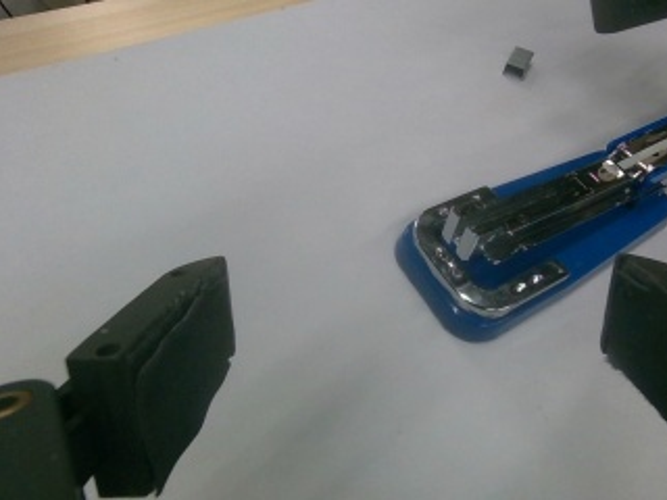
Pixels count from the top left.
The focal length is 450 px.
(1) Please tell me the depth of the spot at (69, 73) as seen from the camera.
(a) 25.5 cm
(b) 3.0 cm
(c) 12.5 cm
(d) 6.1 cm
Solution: (a) 25.5 cm
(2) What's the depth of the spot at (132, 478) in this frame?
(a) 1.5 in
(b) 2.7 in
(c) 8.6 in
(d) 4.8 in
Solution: (b) 2.7 in
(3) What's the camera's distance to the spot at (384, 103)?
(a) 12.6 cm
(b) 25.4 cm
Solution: (b) 25.4 cm
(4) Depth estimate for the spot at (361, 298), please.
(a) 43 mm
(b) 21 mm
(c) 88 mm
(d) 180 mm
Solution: (d) 180 mm
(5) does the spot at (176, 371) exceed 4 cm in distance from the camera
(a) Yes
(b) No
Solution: (a) Yes
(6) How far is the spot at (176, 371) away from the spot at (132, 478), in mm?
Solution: 16 mm
